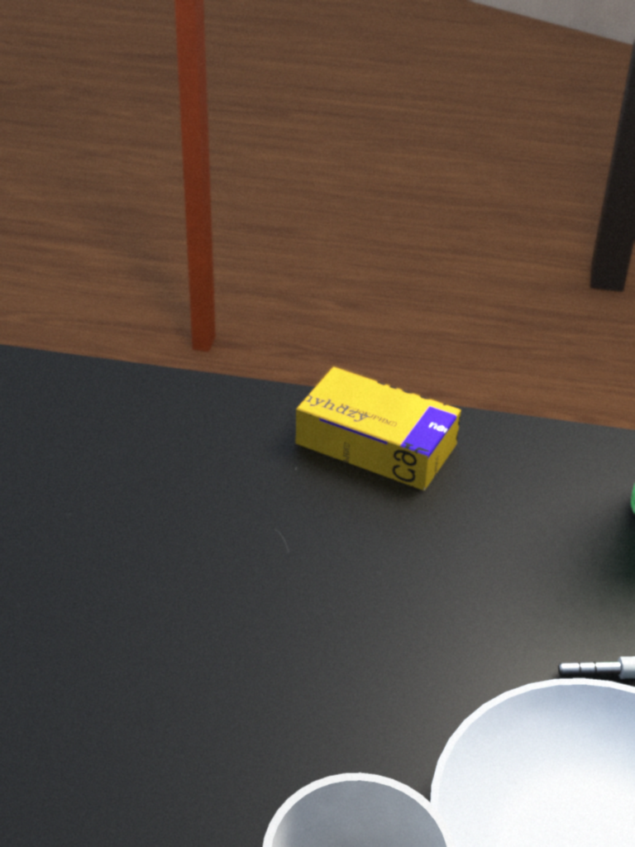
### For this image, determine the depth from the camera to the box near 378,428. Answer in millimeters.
702 mm

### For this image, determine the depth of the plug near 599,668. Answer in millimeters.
599 mm

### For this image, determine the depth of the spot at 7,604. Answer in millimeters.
632 mm

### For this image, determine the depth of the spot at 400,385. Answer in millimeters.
2287 mm

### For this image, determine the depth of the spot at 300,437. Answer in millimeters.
726 mm

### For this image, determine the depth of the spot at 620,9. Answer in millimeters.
3472 mm

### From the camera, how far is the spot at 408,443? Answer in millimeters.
692 mm

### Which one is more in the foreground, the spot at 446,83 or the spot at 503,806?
the spot at 503,806

